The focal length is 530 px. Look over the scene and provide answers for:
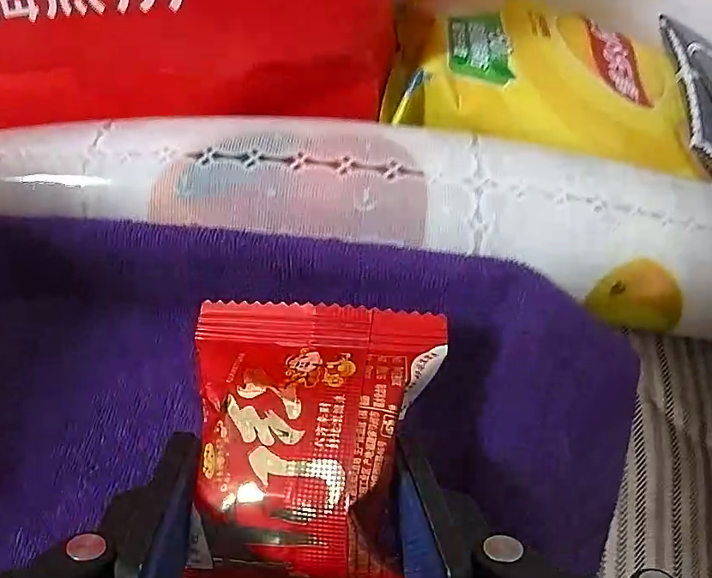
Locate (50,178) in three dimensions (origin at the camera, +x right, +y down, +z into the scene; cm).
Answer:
(-10.0, -3.8, 15.1)

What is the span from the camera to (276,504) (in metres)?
0.09

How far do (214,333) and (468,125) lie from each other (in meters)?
0.12

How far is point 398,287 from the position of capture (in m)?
0.15

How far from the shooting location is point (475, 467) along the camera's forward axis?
129mm

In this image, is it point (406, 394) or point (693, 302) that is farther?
point (693, 302)

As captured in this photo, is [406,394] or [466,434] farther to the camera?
[466,434]

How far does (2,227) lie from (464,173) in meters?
0.15

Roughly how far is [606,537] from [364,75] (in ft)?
0.54

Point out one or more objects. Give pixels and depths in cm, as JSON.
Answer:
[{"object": "yellow packet", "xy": [533, 83], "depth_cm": 18.8}, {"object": "red snack packet", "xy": [309, 443], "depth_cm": 9.6}]

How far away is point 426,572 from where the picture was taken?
77 mm

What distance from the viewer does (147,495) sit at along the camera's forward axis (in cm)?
8.3

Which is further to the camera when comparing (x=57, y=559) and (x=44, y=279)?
(x=44, y=279)

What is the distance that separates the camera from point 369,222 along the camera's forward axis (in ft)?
0.49

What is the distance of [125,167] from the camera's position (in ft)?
0.50

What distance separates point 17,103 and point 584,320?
23.6cm

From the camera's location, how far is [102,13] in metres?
0.15

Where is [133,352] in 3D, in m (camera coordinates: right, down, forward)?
(-0.068, 0.019, 0.152)
